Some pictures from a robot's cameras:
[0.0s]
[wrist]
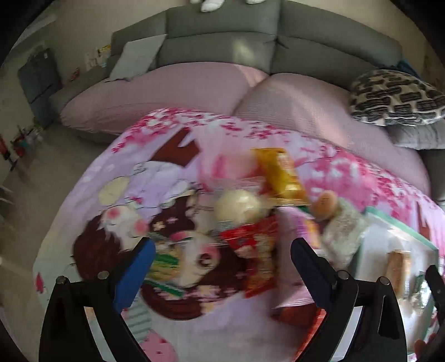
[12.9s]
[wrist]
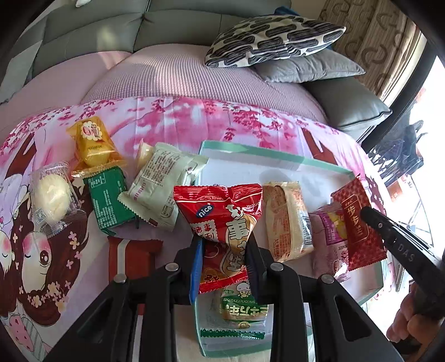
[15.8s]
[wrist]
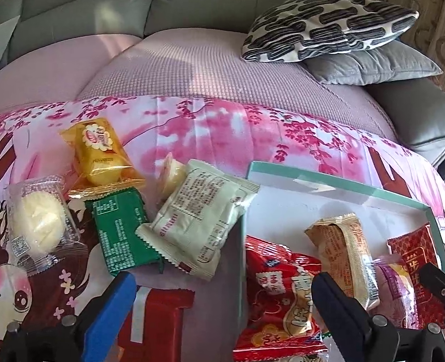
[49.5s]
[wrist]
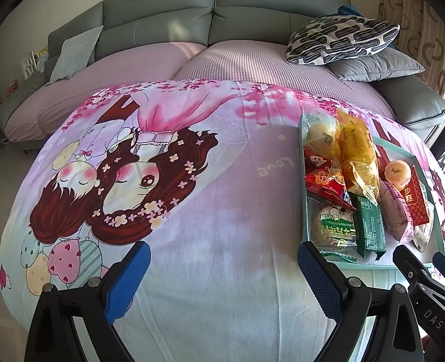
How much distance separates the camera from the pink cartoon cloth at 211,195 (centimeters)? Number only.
21.6

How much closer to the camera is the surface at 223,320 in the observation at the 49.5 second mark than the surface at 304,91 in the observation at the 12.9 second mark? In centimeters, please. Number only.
31.9

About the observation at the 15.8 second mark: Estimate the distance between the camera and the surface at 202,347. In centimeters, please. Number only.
12.6

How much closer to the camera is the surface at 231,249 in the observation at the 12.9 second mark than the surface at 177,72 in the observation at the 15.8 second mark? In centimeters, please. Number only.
27.2

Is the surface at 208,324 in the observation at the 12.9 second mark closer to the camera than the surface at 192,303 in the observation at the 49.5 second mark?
yes

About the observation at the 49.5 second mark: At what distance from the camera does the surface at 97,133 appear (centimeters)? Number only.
27.4

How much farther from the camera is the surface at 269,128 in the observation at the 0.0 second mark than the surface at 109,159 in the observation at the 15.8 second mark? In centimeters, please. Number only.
15.9

